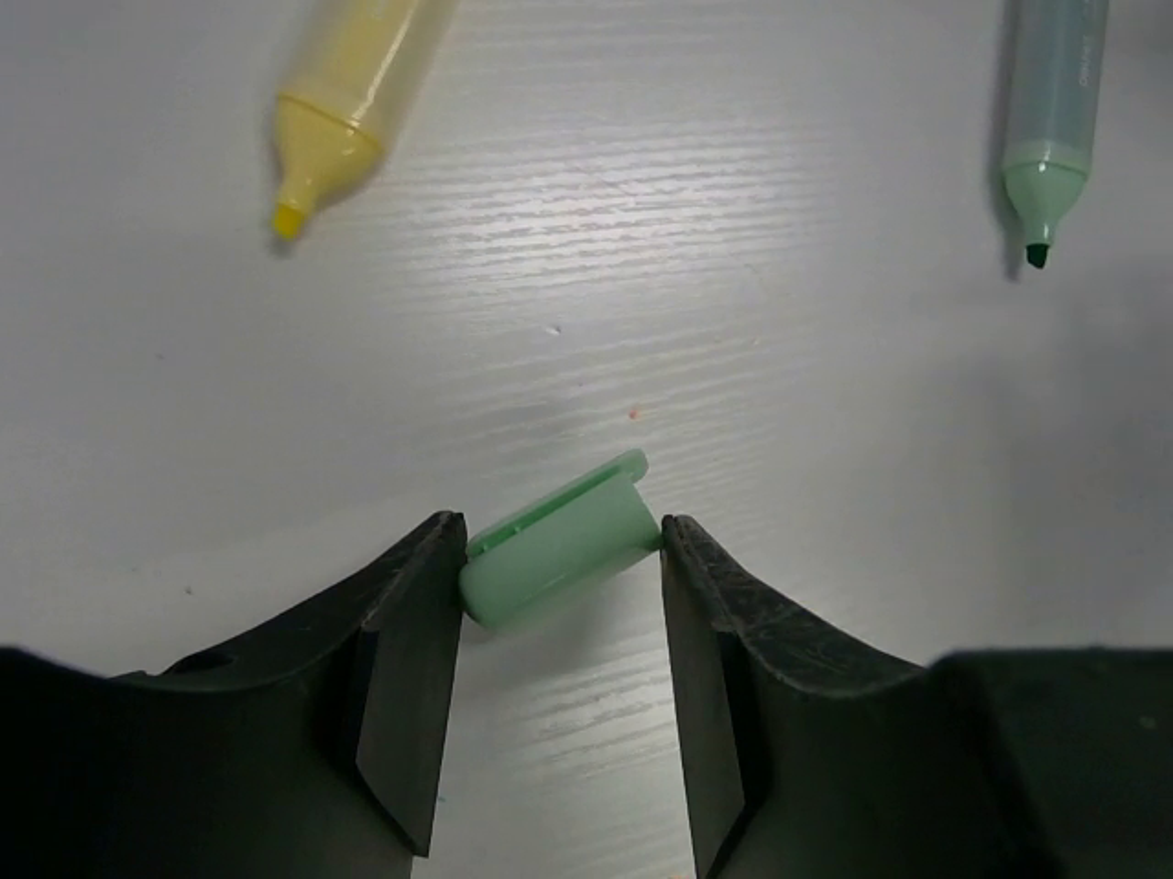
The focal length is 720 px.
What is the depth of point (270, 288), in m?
0.15
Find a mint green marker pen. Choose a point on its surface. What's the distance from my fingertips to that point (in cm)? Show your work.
Where the fingertips would meet: pixel (563, 528), depth ≈ 14.9 cm
Mint green marker pen: pixel (1060, 32), depth ≈ 19.6 cm
Forward = object depth − fingertip depth = 19.6 − 14.9 = 4.7 cm
Right of the fingertips ≈ 13.6 cm
Down from the fingertips ≈ -13.2 cm
Straight-line distance = √(forward² + right² + down²) = √(4.7² + 13.6² + (-13.2)²) = 19.5 cm
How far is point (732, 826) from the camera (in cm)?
7.7
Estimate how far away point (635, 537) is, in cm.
14.0
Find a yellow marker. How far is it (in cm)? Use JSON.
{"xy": [349, 92], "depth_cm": 14.5}
